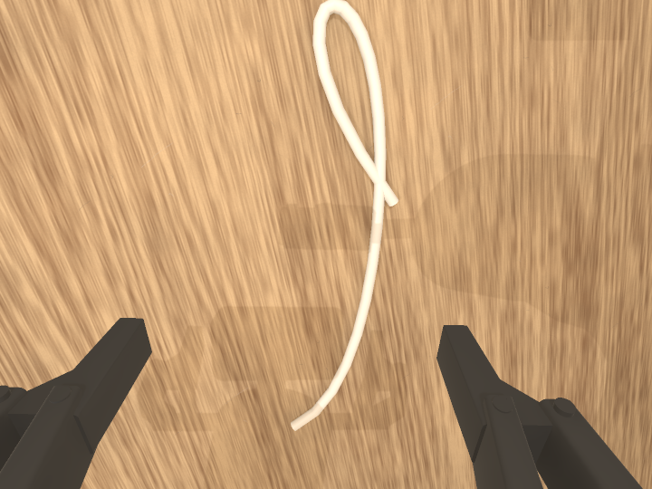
So is the spot at x=383, y=339 left of the fingers, or right of them?

Right

how should the end effector move to reach the spot at x=4, y=174, relative to itself
Roughly is fine. Say it as you would aloud.

Left sixteen centimetres, up three centimetres, forward nine centimetres

How far are the pincers' tips from the spot at x=315, y=136? Roughly is fine. Say it as you would aloud.

Twelve centimetres

If the hand keeps moving straight where it points, how far until the fingertips are level with the spot at x=383, y=339? Roughly is fine. Say it as you would aloud.

Ten centimetres

